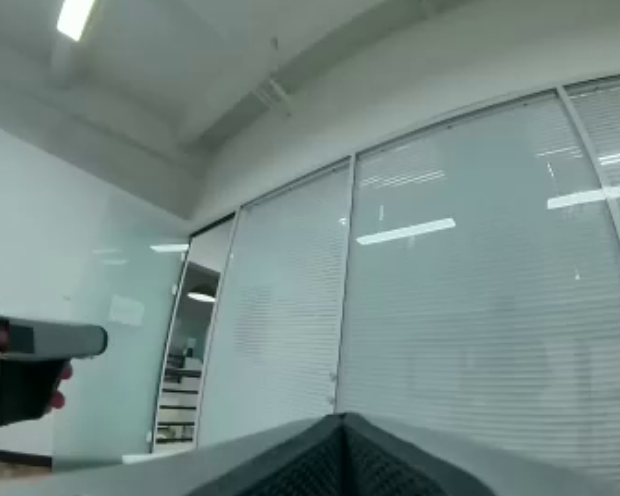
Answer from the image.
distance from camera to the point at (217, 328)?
180.1 centimetres.

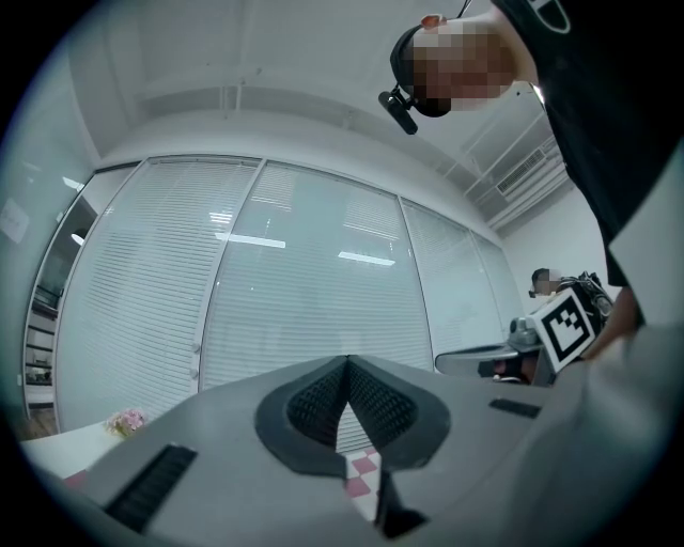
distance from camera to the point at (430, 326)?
83.6 centimetres.

